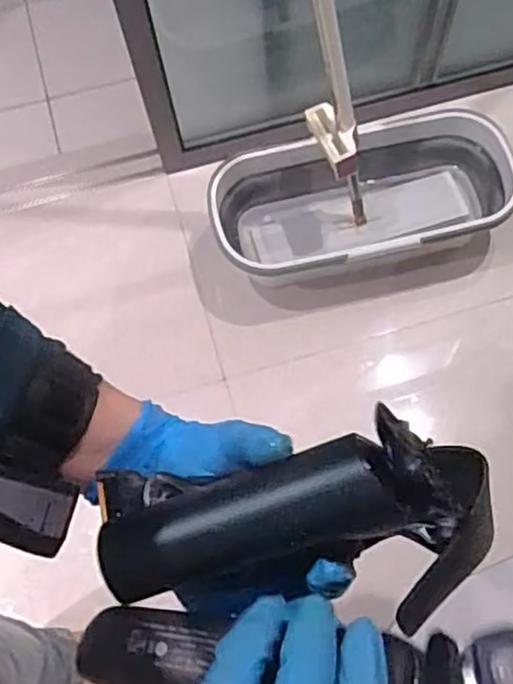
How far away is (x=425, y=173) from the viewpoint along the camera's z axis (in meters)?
1.430

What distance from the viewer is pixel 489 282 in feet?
4.446

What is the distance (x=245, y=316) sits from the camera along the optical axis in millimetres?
1403

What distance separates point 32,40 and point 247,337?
0.980 m

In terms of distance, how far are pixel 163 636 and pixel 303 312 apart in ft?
3.689

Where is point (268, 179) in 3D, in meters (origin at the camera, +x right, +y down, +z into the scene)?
(0.025, -0.323, 1.382)

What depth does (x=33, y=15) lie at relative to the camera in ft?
5.921

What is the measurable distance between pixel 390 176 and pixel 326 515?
4.047 ft

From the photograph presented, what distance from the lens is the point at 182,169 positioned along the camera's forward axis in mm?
1506

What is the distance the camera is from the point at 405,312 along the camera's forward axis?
136.4 centimetres

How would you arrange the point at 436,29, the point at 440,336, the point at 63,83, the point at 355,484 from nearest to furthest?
1. the point at 355,484
2. the point at 440,336
3. the point at 436,29
4. the point at 63,83

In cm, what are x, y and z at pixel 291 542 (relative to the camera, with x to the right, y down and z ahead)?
(1.6, 8.7, 30.1)

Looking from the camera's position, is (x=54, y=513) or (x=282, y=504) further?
(x=54, y=513)

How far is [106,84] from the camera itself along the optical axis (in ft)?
5.225

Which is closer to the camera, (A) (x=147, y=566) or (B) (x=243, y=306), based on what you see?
(A) (x=147, y=566)

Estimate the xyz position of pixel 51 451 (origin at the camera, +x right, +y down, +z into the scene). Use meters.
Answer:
(-0.102, 0.055, 0.351)

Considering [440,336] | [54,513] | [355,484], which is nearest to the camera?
[355,484]

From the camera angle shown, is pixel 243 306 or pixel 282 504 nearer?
pixel 282 504

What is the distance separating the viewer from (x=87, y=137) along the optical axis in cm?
159.1

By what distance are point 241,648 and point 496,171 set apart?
4.473ft

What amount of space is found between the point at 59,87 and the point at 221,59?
422 millimetres

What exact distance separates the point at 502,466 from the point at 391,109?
33.15 inches

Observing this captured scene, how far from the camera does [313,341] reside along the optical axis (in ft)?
4.551
